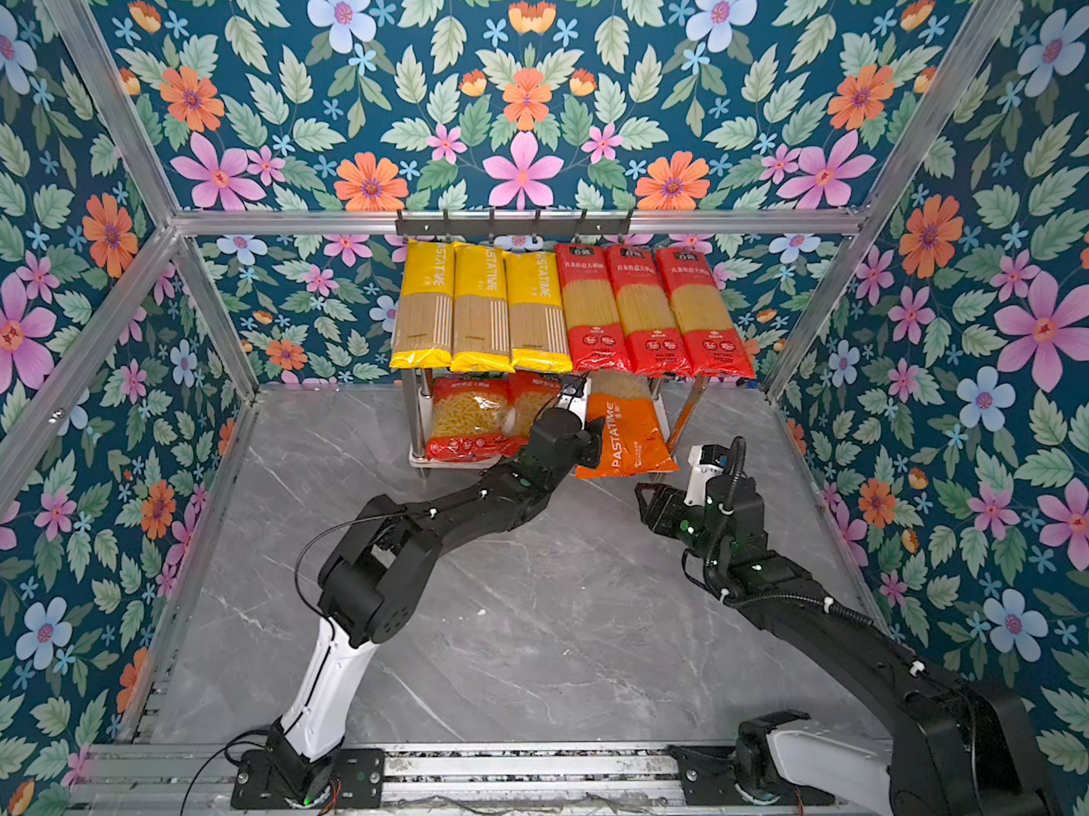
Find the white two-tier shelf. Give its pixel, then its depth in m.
(417, 458), 1.030 m
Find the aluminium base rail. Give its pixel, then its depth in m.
(643, 782), 0.765 m
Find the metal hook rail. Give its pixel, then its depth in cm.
(537, 228), 93.3 cm
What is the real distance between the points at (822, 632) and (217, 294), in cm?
112.2
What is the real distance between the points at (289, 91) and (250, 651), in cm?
85.6
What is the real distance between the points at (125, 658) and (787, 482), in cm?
121.0
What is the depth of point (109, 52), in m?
0.768
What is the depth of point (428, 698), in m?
0.828
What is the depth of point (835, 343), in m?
1.066
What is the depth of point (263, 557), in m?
0.975
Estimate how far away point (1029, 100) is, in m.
0.685
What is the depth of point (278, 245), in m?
0.997
